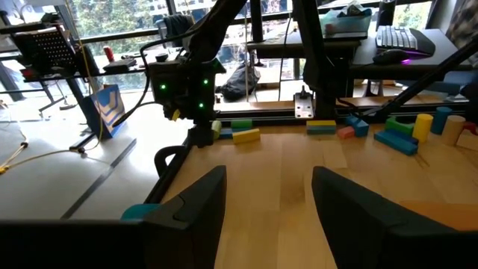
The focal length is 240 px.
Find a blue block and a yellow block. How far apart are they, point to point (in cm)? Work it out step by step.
Blue block: at (408, 149), depth: about 51.9 cm
Yellow block: at (249, 135), depth: about 64.2 cm
Gap across the image: about 34.2 cm
Depth gap = 64.2 - 51.9 = 12.3 cm
Distance = sqrt(gap across the image^2 + depth gap^2) = sqrt(34.2^2 + 12.3^2) = 36.3 cm
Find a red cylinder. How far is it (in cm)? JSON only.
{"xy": [108, 51], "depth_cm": 243.2}
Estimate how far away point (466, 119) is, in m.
0.59
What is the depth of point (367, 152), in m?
0.55
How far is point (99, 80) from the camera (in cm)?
283.2
